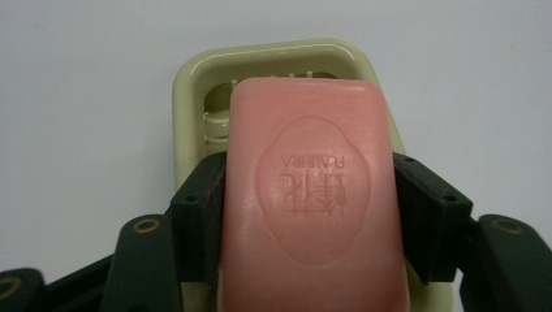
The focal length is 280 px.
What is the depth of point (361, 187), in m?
0.08
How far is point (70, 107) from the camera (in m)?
0.14
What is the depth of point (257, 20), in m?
0.17
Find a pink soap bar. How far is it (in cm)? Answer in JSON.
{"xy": [313, 256], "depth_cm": 7.2}
